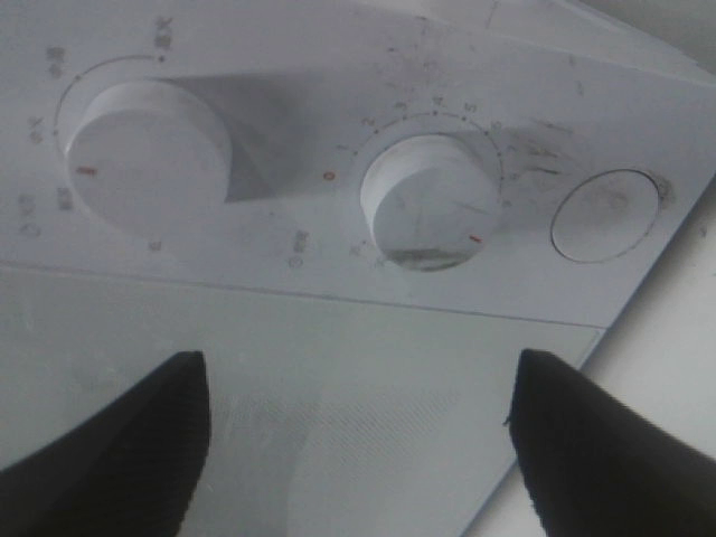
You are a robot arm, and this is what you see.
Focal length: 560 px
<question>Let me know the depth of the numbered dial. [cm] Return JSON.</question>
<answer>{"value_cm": 14.8}</answer>
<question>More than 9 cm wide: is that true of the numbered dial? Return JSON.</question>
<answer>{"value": false}</answer>
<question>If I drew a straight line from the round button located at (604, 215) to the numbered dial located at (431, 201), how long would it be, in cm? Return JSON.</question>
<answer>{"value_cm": 6.8}</answer>
